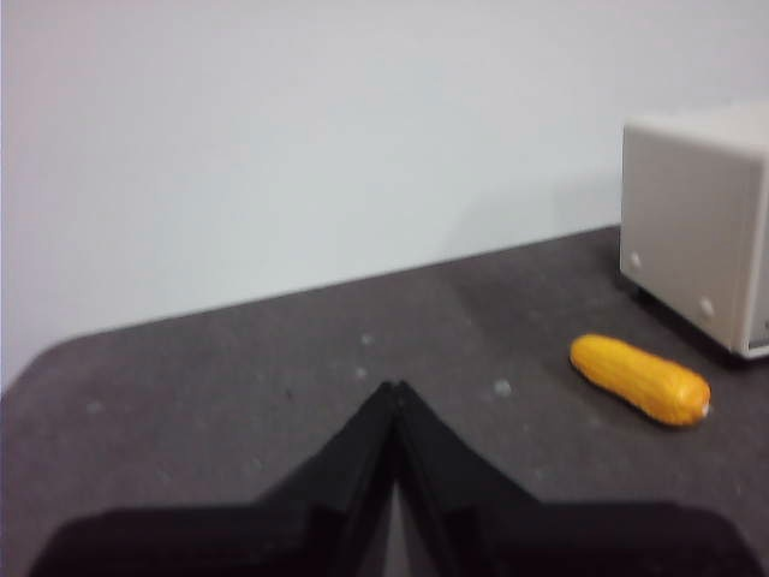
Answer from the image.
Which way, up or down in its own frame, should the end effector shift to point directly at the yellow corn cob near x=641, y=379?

down

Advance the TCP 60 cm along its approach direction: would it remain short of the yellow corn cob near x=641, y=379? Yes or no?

no

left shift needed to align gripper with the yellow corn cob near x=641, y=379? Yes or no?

no

